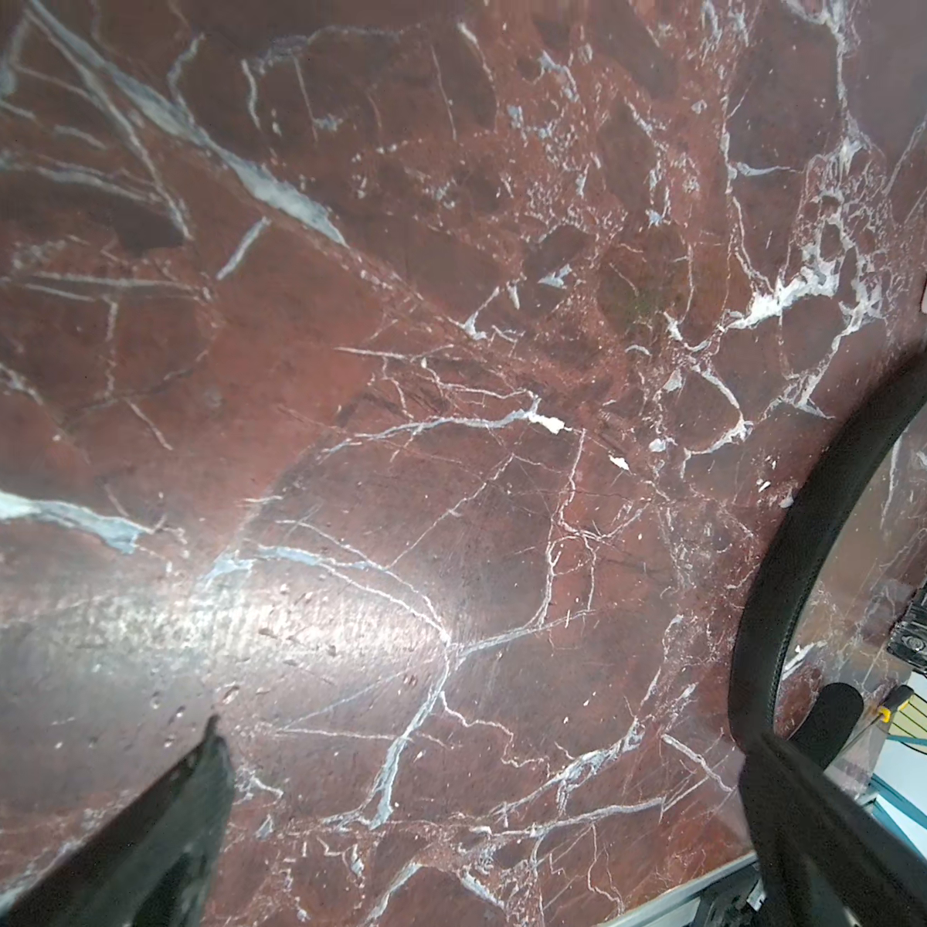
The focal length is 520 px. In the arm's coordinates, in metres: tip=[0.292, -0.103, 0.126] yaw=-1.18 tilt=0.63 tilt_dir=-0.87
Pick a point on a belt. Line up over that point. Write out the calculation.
Belt: at (853, 458)
Spot straight below the gripper: (309, 538)
Gap right in the picture ≈ 0.365 m
Gap up in the picture ≈ -0.026 m, after correcting for the viewing angle (in raw pixels, the point is above the landing spot)
Picture right, in the arm's axes = (cos(yaw), sin(yaw)) = (cos(-1.18), sin(-1.18)) = (0.381, -0.925)
Picture up, in the arm's axes = (-sin(yaw), cos(yaw)) = (0.925, 0.381)
Move = gap right × picture right + gap up × picture up = 0.365 × (0.381, -0.925) + (-0.026) × (0.925, 0.381) = (0.115, -0.348) m
New position = tip + move = (0.292, -0.103) + (0.115, -0.348) = (0.407, -0.451) m
Length of the move = √(0.115² + (-0.348)²) = 0.367 m
Lined up before the move (within 0.02 m)? 0.367 ≥ 0.02, so no
